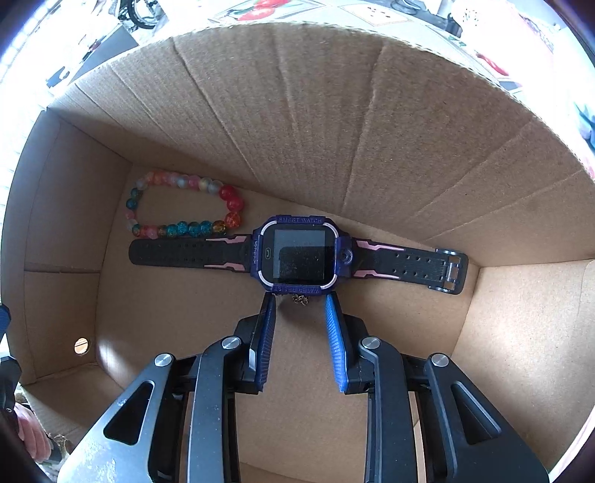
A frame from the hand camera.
How far is the spot at pixel 246,308 from me, looking through this camera, in inches?
5.8 in.
Under 2.5 in from the camera, the spot at pixel 138,336?
Nope.
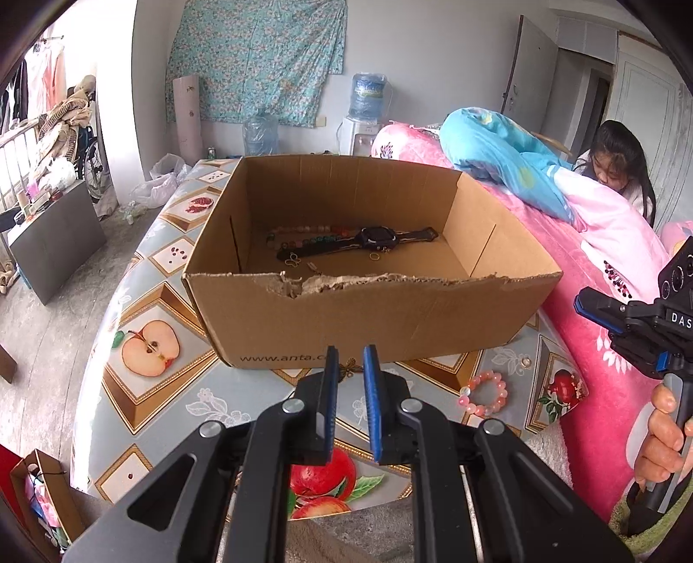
How far is the spot at pixel 330,99 from me, looking through this camera, in inches?
66.8 in.
Under 15 in from the camera, the spot at pixel 280,363?
Yep.
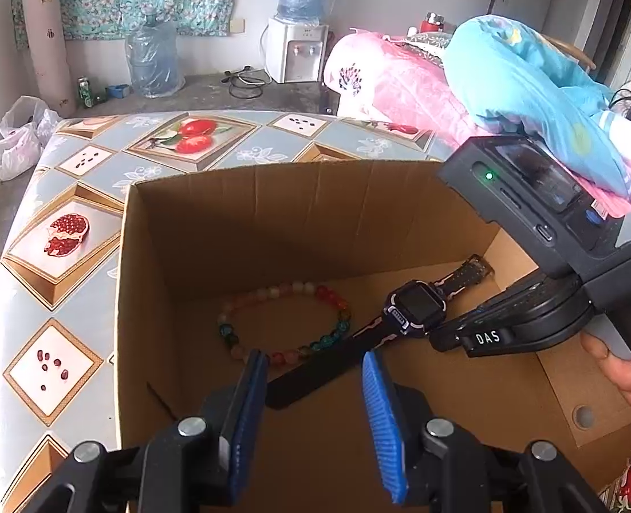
How far is the spot at pixel 588,288 from me, looking through this camera, in inches?
4.2 in.
Under 90 in from the camera, the spot at pixel 308,15?
Yep.
